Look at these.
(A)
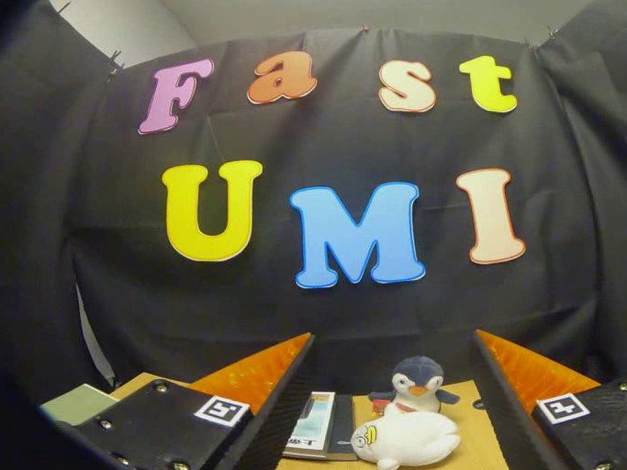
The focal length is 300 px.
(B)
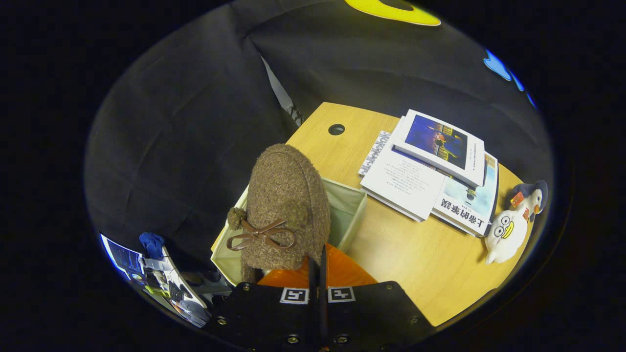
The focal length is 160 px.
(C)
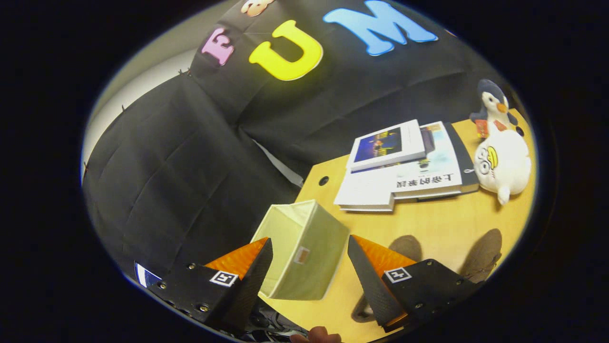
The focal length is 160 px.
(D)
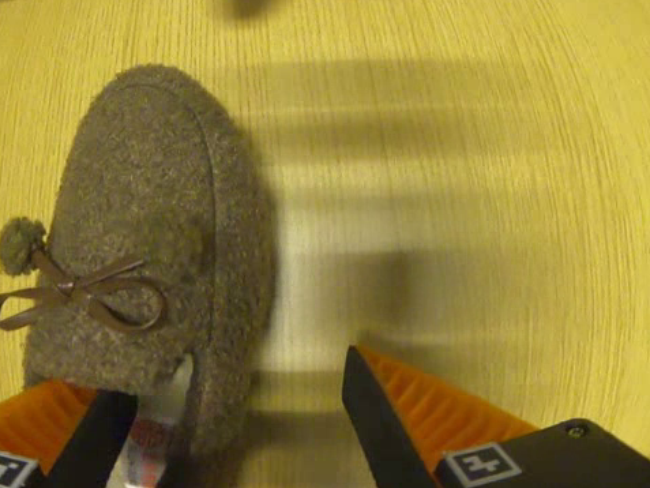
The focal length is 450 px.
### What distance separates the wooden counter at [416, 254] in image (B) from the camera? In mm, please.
approximately 276 mm

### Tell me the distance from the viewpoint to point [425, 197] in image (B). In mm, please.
approximately 266 mm

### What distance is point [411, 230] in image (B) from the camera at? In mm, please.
approximately 306 mm

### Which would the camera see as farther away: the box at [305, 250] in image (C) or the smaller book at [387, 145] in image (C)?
the smaller book

